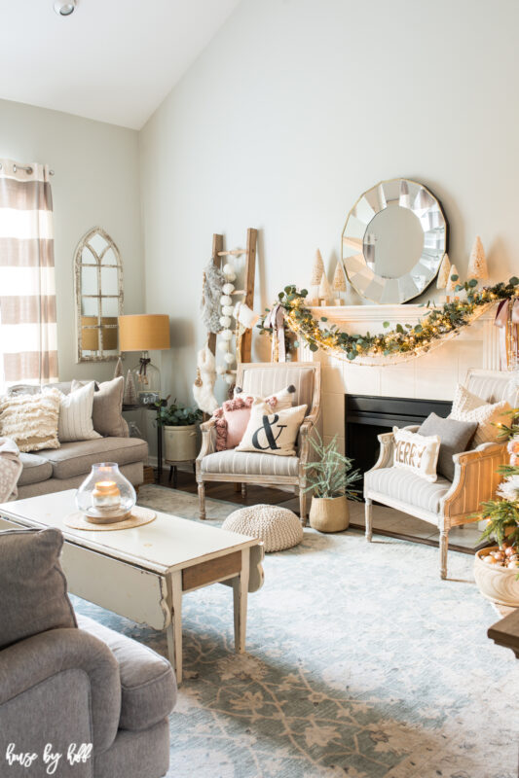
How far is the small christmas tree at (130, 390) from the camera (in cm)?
559.4
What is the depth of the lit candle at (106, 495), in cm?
290.4
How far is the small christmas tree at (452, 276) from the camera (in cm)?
413.3
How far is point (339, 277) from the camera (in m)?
4.789
